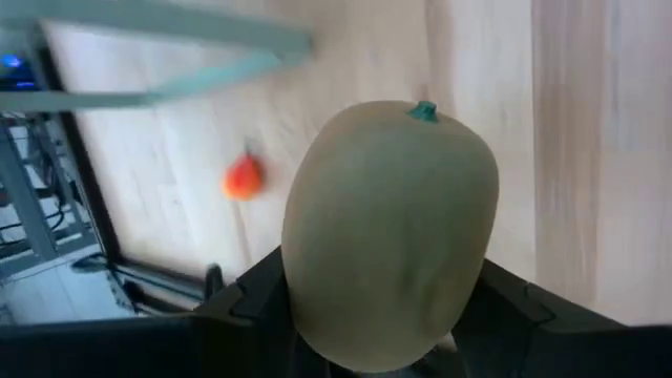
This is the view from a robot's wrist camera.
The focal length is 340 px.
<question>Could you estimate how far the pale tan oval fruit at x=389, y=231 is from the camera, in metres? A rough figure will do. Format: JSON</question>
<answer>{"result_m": 0.07}</answer>
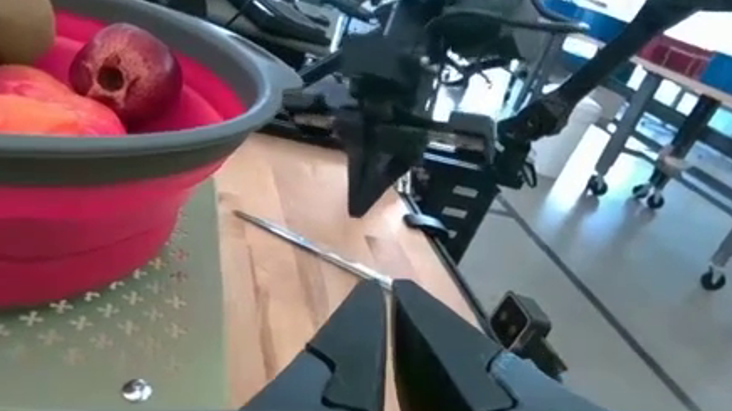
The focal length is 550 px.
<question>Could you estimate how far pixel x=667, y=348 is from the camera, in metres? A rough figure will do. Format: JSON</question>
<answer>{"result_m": 2.62}</answer>
